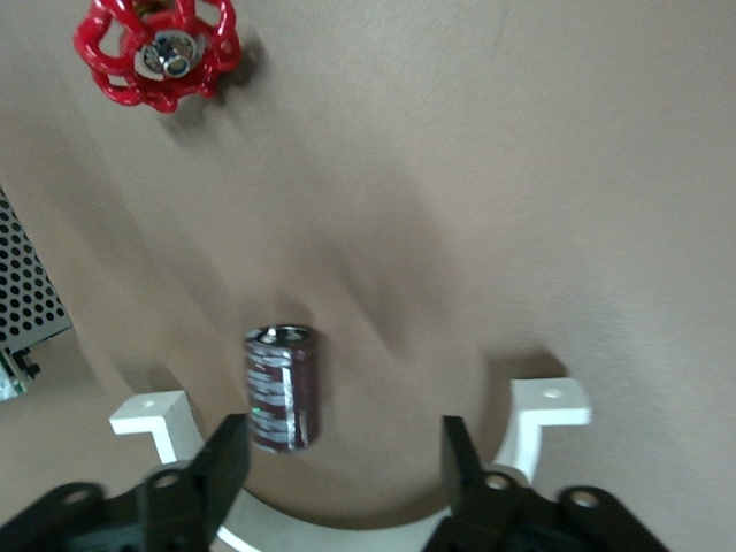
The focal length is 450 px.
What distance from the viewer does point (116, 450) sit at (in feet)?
0.750

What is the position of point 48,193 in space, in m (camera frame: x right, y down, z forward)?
(-0.142, -0.038, 0.194)

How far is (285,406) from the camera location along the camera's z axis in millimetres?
173

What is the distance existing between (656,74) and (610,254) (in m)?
0.065

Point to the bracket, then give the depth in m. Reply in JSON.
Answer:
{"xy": [550, 403], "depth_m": 0.170}

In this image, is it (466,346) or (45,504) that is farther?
(466,346)

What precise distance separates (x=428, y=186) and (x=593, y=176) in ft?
0.201

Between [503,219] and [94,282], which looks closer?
[503,219]

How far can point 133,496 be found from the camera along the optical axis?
4.47 inches

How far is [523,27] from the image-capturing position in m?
0.154

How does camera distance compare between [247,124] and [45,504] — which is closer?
[45,504]

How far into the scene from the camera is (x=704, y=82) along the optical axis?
0.152 m

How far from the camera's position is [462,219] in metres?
0.175

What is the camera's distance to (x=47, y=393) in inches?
8.84

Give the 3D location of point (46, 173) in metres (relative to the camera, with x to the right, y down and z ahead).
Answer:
(-0.141, -0.047, 0.192)

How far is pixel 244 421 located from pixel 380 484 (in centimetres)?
9.3

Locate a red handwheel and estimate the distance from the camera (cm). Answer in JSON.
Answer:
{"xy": [159, 48], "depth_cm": 13.7}

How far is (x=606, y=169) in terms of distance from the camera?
0.537 feet

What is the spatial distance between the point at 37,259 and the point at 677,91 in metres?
0.272
